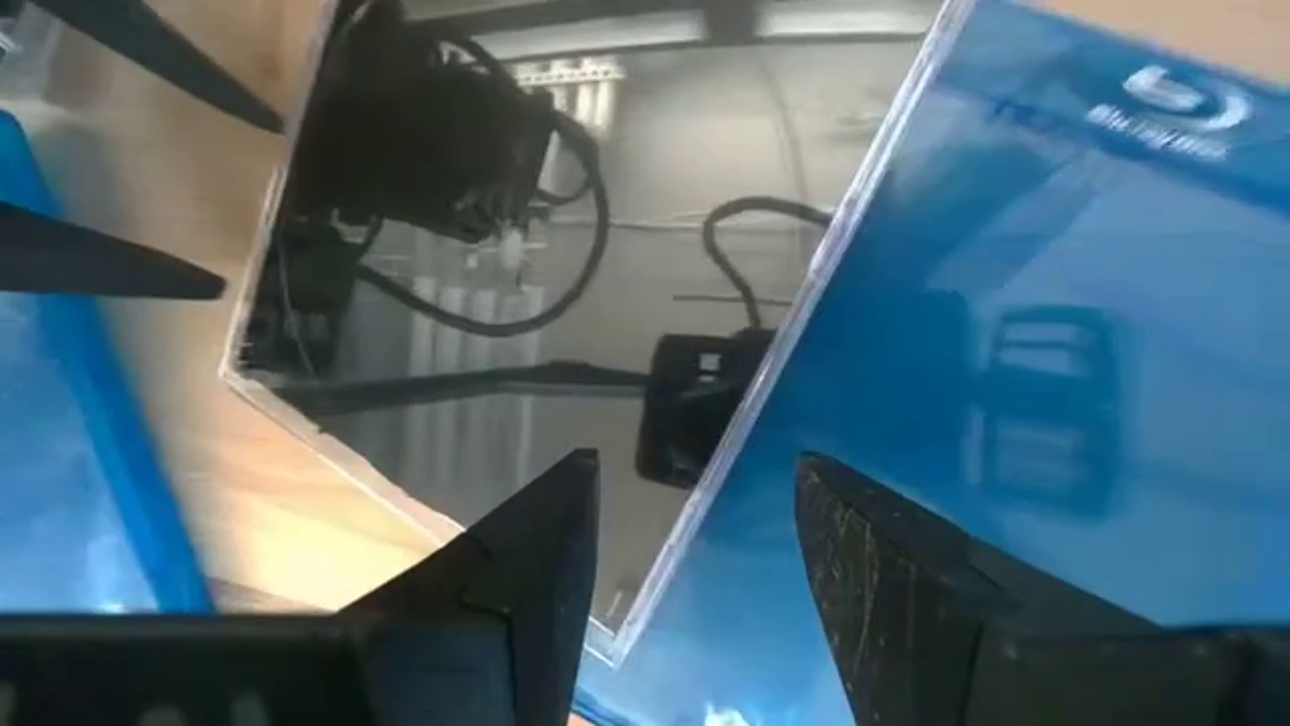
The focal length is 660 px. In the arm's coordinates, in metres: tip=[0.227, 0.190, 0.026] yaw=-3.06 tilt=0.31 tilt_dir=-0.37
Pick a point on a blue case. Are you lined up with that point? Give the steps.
Blue case: at (1049, 303)
Going straight down, the gripper lands at: (732, 420)
Error right in the picture ≈ 0.056 m
Error up in the picture ≈ 0.026 m
Picture right, in the arm's axes = (cos(yaw), sin(yaw)) = (cos(-3.06), sin(-3.06)) = (-0.997, -0.082)
Picture up, in the arm's axes = (-sin(yaw), cos(yaw)) = (0.082, -0.997)
Move = error right * picture right + error up * picture up = 0.056 * (-0.997, -0.082) + 0.026 * (0.082, -0.997) = (-0.054, -0.031) m
Target = tip + move = (0.227, 0.190) + (-0.054, -0.031) = (0.173, 0.159) m
Length of the move = sqrt((-0.054)^2 + (-0.031)^2) = 0.062 m
Lined up (within 0.02 m)? 0.062 >= 0.02, so no
